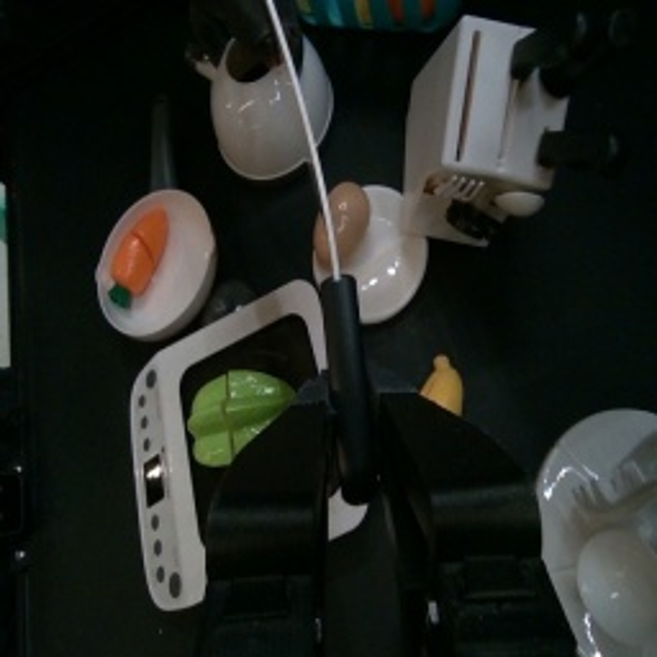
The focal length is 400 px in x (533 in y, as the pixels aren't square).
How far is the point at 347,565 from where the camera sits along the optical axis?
0.281 metres

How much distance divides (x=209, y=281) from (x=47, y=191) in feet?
0.874

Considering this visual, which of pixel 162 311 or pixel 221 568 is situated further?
pixel 162 311

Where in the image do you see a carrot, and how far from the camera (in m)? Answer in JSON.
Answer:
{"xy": [150, 270], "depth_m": 0.383}

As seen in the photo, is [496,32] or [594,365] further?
[594,365]

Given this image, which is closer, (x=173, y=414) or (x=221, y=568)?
(x=221, y=568)

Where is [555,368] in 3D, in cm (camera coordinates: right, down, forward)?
(16.1, 2.1, 28.2)

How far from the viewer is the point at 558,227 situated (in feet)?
1.026

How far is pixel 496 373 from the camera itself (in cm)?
29.1

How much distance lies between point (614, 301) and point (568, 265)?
0.036 m

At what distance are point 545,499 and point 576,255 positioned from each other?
14.2 cm

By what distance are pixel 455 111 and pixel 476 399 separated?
148 millimetres

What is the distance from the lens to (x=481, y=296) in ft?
1.017

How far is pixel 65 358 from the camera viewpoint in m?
0.390

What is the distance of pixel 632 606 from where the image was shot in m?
0.211

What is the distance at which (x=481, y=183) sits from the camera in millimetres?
237

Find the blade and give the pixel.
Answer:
[322,183]

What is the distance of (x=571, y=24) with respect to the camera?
176mm

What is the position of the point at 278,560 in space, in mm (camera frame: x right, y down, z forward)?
(-9, 31, 71)
